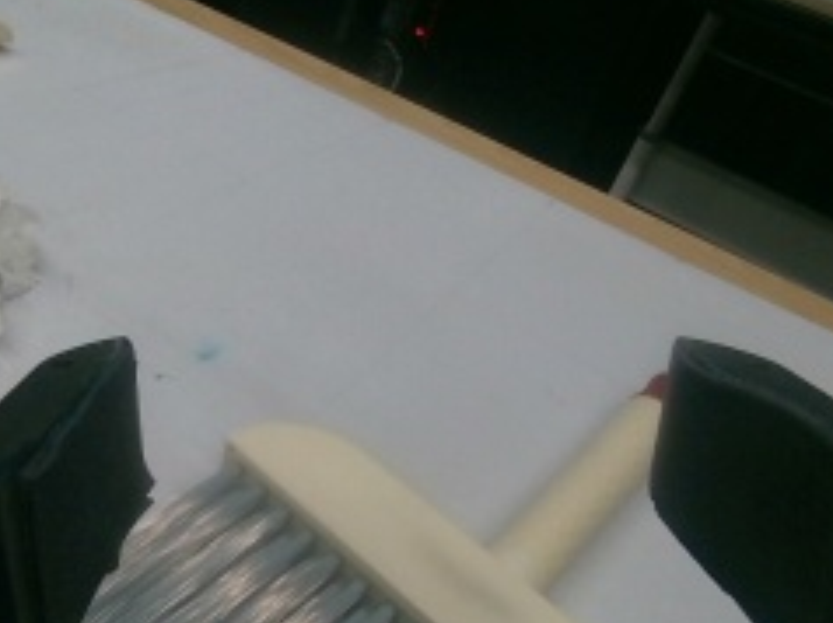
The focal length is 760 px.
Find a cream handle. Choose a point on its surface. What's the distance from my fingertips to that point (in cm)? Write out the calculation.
Where the fingertips would meet: at (398, 408), depth ~ 11.2 cm
Cream handle: at (537, 547), depth ~ 23.8 cm
Forward = object depth - fingertip depth = 23.8 - 11.2 = 12.6 cm
Right of the fingertips ~ 5.4 cm
Down from the fingertips ~ 5.1 cm
Straight-line distance = sqrt(forward**2 + right**2 + down**2) = sqrt(12.6**2 + 5.4**2 + 5.1**2) = 14.6 cm
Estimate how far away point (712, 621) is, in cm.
23.5
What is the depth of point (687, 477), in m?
0.092
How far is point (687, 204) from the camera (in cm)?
158.1
